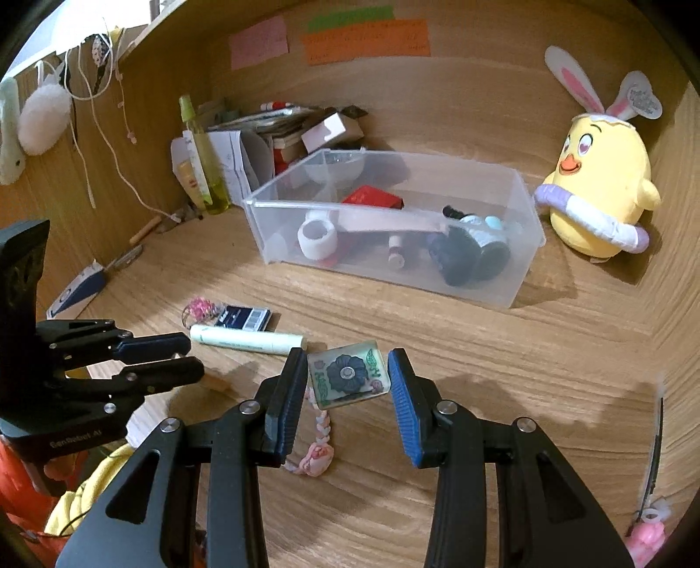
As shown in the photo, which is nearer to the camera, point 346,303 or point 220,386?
point 220,386

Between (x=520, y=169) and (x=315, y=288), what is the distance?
0.35 m

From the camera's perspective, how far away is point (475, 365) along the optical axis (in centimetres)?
17.0

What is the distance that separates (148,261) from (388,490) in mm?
433

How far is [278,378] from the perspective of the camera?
9.7 centimetres

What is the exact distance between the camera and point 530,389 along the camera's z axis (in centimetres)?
14.7

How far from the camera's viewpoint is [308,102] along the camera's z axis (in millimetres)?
391

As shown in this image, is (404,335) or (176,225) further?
(176,225)

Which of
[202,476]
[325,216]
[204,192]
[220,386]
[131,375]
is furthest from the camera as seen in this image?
[204,192]

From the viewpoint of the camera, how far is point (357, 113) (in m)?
0.36

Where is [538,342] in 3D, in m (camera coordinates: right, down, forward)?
(0.154, 0.042, 0.171)

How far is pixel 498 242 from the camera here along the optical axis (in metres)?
0.16

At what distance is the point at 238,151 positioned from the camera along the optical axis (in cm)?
32.5

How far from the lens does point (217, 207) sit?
1.351 feet

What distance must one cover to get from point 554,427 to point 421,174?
11.73 inches

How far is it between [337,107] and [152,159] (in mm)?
367

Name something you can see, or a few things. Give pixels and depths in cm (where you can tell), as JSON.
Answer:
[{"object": "pink bead charm", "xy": [199, 308], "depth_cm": 24.3}, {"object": "cable", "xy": [109, 145]}, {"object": "yellow plush chick", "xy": [600, 184]}, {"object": "black card pack", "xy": [245, 317], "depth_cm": 22.1}, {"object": "dark flower", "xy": [347, 374], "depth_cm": 12.2}, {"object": "pale green tube", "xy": [246, 340], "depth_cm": 19.5}]

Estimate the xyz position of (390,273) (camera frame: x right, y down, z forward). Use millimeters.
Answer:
(40, -14, 231)
